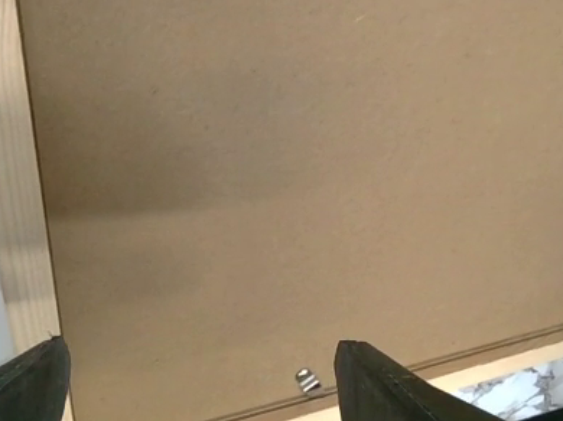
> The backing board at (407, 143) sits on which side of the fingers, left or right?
right
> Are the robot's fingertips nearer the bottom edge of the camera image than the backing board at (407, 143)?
yes
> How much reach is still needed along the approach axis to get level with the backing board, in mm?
96
